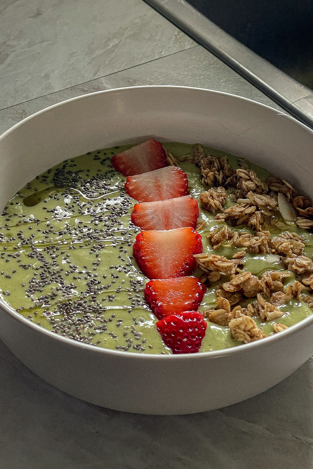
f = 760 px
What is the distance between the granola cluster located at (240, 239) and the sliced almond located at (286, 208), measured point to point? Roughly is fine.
About 3 cm.

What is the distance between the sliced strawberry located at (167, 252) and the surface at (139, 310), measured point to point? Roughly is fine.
About 3 cm.

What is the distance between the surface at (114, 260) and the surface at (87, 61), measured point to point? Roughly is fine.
About 17 cm.

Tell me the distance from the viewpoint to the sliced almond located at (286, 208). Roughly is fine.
About 36 cm.

